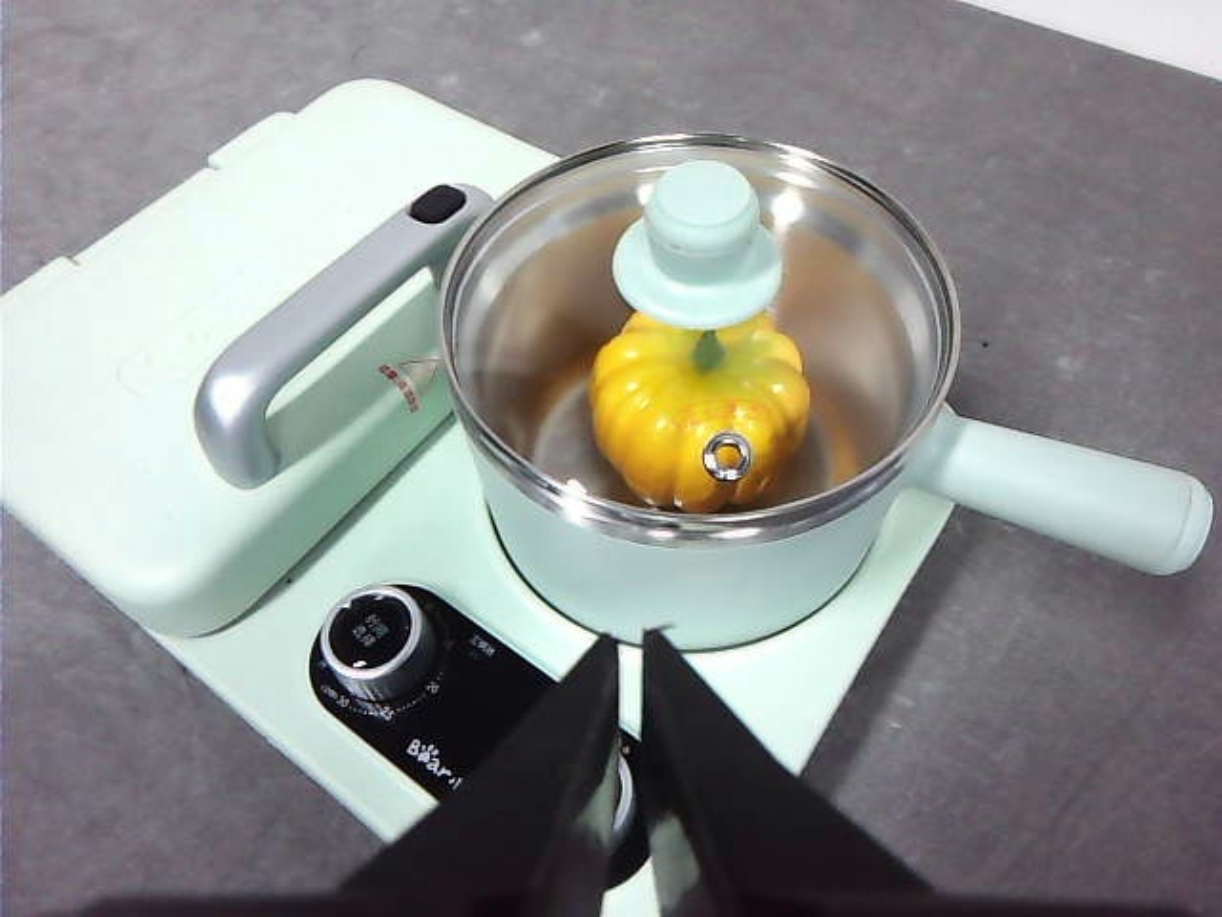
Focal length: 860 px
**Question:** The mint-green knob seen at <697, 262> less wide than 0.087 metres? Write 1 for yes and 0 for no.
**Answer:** 1

